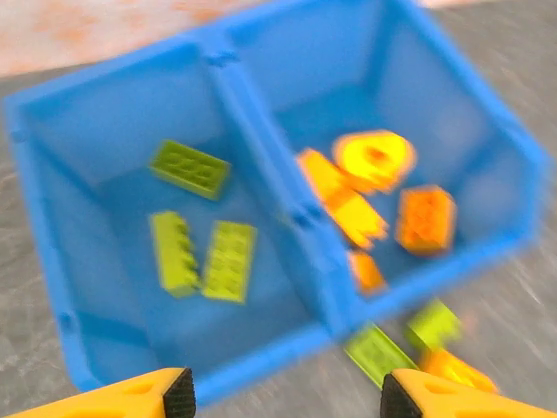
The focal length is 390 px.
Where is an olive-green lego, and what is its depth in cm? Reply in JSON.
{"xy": [173, 245], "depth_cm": 31.1}
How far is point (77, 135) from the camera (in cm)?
30.8
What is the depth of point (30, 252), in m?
0.349
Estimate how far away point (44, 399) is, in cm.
30.5
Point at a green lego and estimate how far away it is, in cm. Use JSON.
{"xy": [182, 165], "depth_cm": 34.8}
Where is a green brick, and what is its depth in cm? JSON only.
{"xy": [375, 354], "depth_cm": 29.9}
